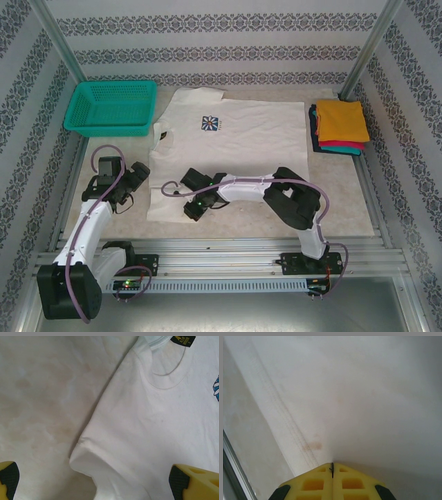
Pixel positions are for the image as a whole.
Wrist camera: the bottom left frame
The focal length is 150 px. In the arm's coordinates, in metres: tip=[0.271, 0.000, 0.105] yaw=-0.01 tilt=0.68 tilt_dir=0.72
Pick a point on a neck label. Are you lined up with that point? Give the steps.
Neck label: pixel (182, 338)
Spot straight below the gripper: (51, 442)
Offset right in the picture ≈ 0.230 m
Offset up in the picture ≈ 0.170 m
Picture right, in the arm's axes = (cos(yaw), sin(yaw)) = (cos(-0.01), sin(-0.01)) = (1.000, -0.010)
Picture up, in the arm's axes = (-sin(yaw), cos(yaw)) = (0.010, 1.000)
Move = offset right × picture right + offset up × picture up = 0.230 × (1.000, -0.010) + 0.170 × (0.010, 1.000) = (0.232, 0.168) m
Target = tip + move = (0.271, 0.000) + (0.232, 0.168) = (0.503, 0.168) m
Distance to move = √(0.232² + 0.168²) = 0.286 m
Lined up (within 0.02 m)? 0.286 ≥ 0.02, so no
